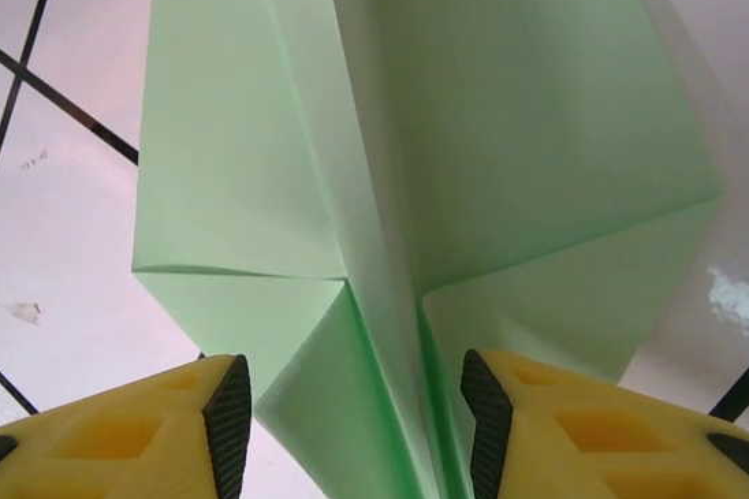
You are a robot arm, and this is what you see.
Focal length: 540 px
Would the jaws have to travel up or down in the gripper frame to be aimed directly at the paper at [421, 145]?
Up.
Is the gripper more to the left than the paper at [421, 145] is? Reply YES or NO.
YES.
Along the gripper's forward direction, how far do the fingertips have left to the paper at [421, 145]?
0.042 m.
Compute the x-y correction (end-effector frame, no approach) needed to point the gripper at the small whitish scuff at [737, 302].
0.070 m right and 0.009 m up.
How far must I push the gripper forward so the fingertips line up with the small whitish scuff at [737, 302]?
0.010 m.
